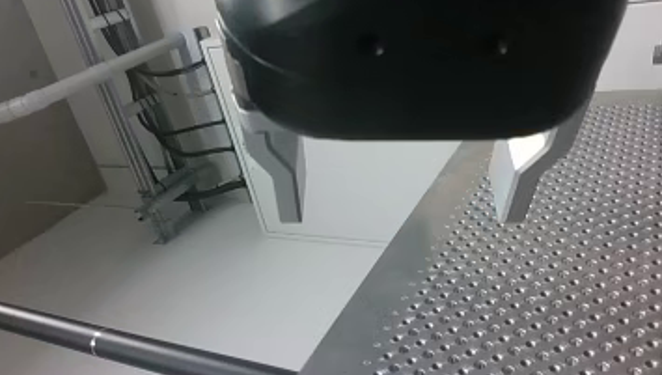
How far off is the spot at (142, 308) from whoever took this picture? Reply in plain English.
Close to 186 cm.

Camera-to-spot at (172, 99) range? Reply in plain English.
That's 224 cm.

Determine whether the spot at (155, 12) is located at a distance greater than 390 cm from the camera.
no

